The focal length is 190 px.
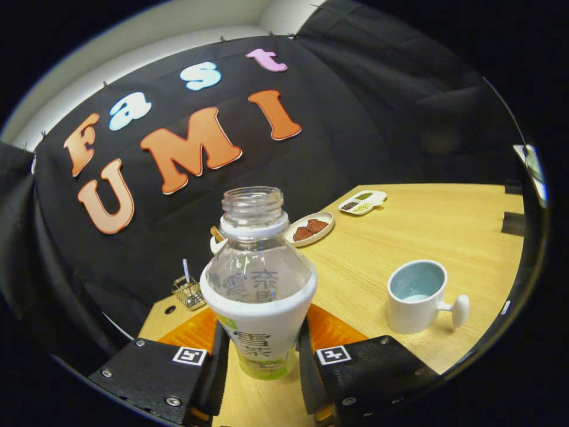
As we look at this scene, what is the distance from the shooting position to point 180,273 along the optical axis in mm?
697

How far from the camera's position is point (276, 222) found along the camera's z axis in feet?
0.278

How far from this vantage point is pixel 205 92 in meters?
0.689

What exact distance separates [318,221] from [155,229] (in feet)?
2.109

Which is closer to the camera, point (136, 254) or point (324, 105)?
point (136, 254)

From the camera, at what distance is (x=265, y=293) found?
7.8 centimetres

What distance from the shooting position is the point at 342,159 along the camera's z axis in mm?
965

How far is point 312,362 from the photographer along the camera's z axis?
6.4 cm

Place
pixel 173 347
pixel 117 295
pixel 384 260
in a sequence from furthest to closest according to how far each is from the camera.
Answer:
pixel 117 295
pixel 384 260
pixel 173 347

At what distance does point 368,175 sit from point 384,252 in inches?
30.33

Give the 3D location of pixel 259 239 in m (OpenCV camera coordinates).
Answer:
(-0.010, 0.013, 0.082)

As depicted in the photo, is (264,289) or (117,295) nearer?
(264,289)

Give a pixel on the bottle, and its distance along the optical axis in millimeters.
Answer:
(259,284), 79 millimeters

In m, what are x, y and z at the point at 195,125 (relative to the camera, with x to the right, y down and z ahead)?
(-0.363, -0.434, 0.680)

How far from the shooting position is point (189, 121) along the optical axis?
2.197 ft

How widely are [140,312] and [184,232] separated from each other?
0.540 metres

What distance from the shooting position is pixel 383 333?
20.7 centimetres

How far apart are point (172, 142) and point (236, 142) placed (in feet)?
0.886
